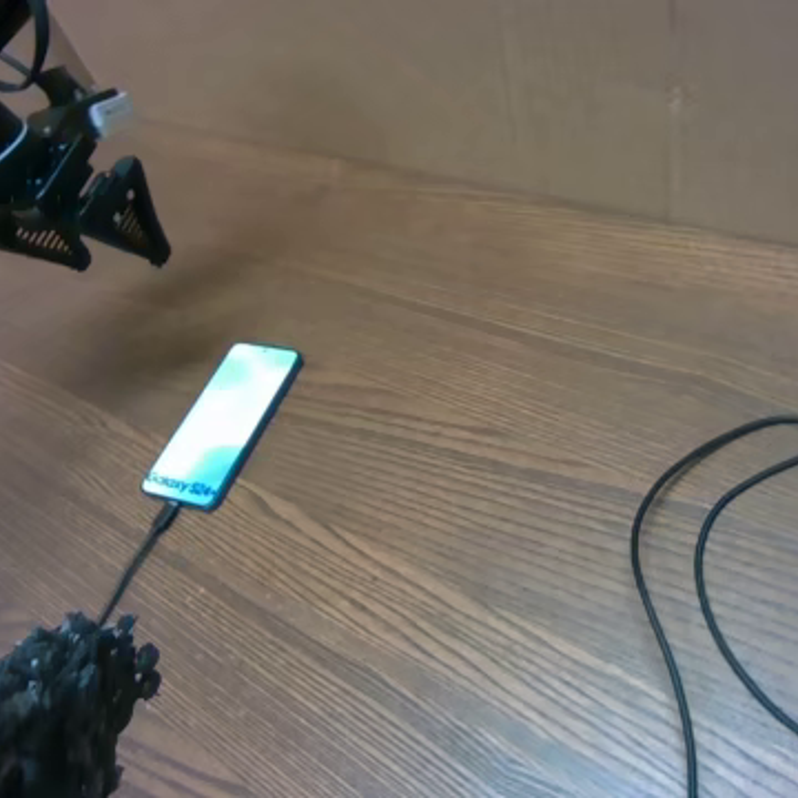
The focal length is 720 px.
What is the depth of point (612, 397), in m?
0.541
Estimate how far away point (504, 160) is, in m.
0.691
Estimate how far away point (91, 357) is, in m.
0.693
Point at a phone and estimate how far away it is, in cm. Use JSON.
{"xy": [200, 464], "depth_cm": 57.3}
